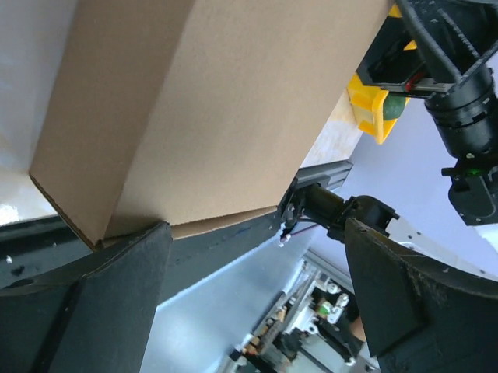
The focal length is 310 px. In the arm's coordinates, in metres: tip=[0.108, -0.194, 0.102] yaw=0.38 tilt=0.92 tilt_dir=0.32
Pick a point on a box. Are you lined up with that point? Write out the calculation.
Box: pixel (191, 106)
Spot straight below the gripper: (211, 196)
Offset right in the picture ≈ 0.000 m
Offset up in the picture ≈ 0.057 m
Picture right, in the arm's axes = (cos(yaw), sin(yaw)) = (cos(0.38), sin(0.38)) = (0.929, 0.371)
Picture up, in the arm's axes = (-sin(yaw), cos(yaw)) = (-0.371, 0.929)
Move = offset right * picture right + offset up * picture up = 0.000 * (0.929, 0.371) + 0.057 * (-0.371, 0.929) = (-0.021, 0.053) m
Goal = tip + move = (0.108, -0.194) + (-0.021, 0.053) = (0.087, -0.141) m
Length of the move = sqrt((-0.021)^2 + 0.053^2) = 0.057 m
Lined up (within 0.02 m)? 0.057 >= 0.02, so no
